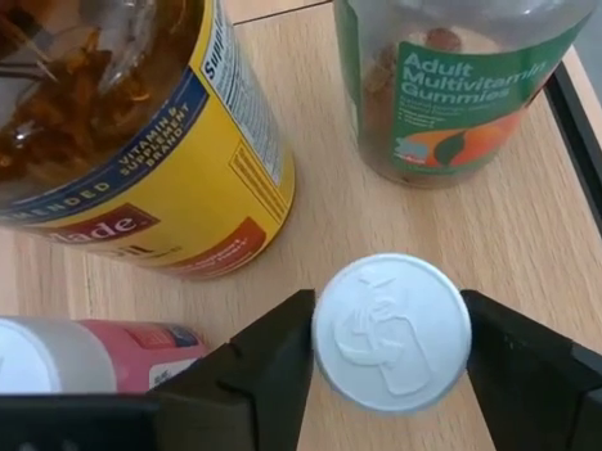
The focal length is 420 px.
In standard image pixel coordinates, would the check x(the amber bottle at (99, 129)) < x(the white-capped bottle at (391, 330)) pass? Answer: Yes.
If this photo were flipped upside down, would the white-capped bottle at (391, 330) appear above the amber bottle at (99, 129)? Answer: Yes.
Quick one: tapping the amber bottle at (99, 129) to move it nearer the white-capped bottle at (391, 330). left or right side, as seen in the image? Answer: Left.
